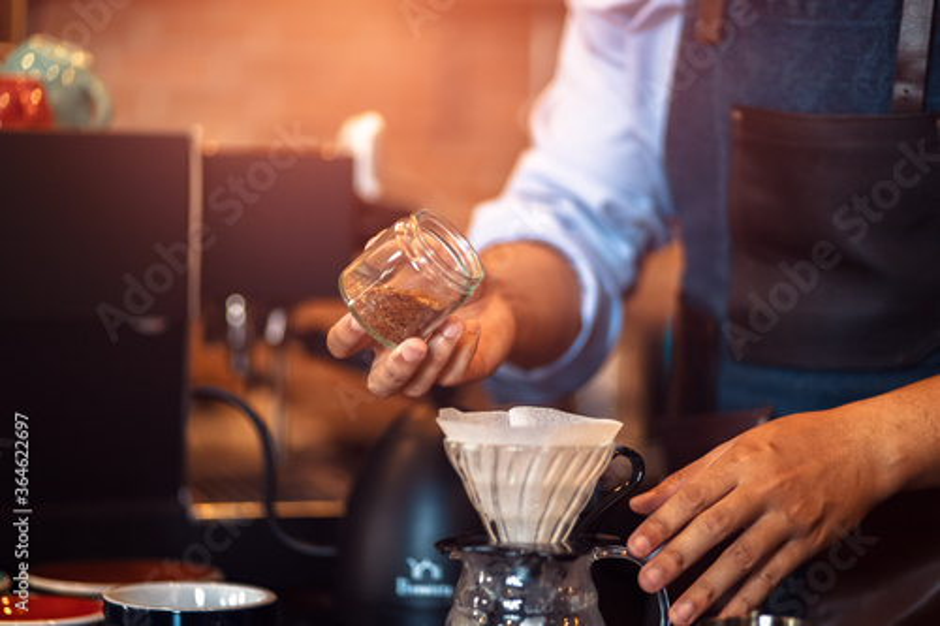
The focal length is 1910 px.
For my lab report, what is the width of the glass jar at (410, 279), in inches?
Approximately 2.9 inches.
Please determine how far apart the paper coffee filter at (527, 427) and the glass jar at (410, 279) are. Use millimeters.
That's roughly 208 millimeters.
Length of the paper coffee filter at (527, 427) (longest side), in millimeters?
About 107 millimeters, I think.
